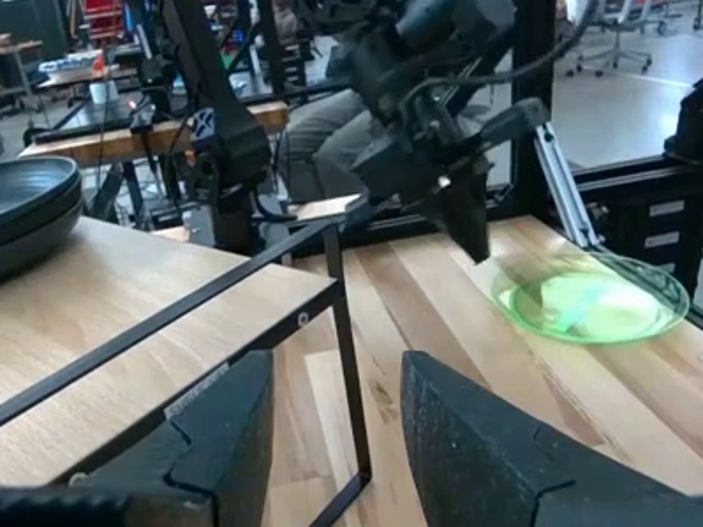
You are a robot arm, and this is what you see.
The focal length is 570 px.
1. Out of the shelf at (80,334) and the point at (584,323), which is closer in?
the shelf at (80,334)
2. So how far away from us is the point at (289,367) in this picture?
~49.5 centimeters
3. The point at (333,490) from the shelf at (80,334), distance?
~19.0 centimeters
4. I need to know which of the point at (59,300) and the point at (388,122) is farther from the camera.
the point at (388,122)
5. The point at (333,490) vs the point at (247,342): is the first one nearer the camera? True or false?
false
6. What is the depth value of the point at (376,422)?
~42.4 centimeters
